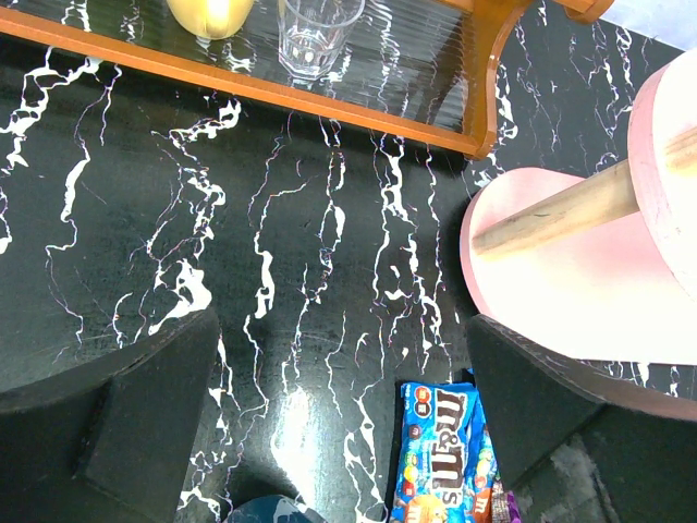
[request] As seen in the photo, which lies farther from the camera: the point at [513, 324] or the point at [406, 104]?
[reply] the point at [406, 104]
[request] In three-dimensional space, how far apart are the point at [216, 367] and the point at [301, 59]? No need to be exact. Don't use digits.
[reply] twenty-five centimetres
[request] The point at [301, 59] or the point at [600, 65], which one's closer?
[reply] the point at [301, 59]
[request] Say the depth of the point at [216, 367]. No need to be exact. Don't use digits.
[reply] thirty centimetres
